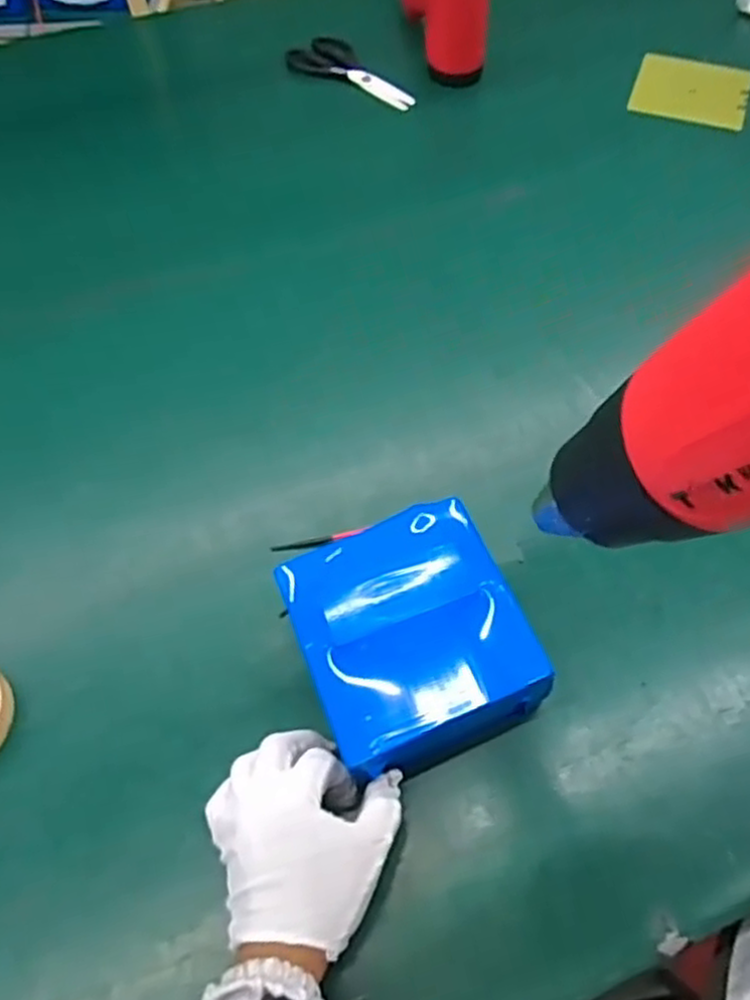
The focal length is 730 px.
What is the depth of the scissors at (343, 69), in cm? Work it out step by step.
Opposite edges: (285, 53), (416, 102)
Actual span across the line of sight ≈ 18.0 cm
Apparent span = √((416 - 285)² + (102 - 53)²) = 140 px
Distance = focal length × actual span / apparent span = 730 × 18.0 / 140 = 93.9 cm
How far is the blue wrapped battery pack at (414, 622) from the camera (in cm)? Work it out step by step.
Opposite edges: (374, 525), (462, 752)
Actual span across the line of sight ≈ 16.2 cm
Apparent span = √((462 - 374)² + (752 - 525)²) = 243 px
Distance = focal length × actual span / apparent span = 730 × 16.2 / 243 = 48.7 cm
